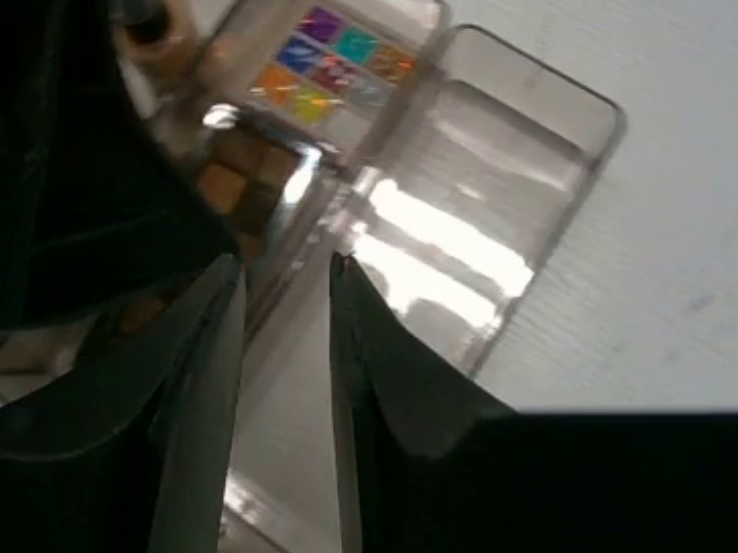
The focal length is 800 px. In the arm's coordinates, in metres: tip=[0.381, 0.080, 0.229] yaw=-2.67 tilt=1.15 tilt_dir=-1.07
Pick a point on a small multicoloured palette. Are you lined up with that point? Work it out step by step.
Small multicoloured palette: pixel (330, 78)
Where the gripper would land if lowered vertically: (342, 346)
Offset right in the image ≈ -0.004 m
Offset up in the image ≈ 0.120 m
Image right, in the arm's axes = (cos(yaw), sin(yaw)) = (cos(-2.67), sin(-2.67)) = (-0.891, -0.454)
Image up, in the arm's axes = (-sin(yaw), cos(yaw)) = (0.454, -0.891)
Move = offset right × image right + offset up × image up = -0.004 × (-0.891, -0.454) + 0.120 × (0.454, -0.891) = (0.058, -0.105) m
New position = tip + move = (0.381, 0.080) + (0.058, -0.105) = (0.439, -0.025) m
Distance to move = √(0.058² + (-0.105)²) = 0.120 m
Lined up (within 0.02 m)? 0.120 ≥ 0.02, so no
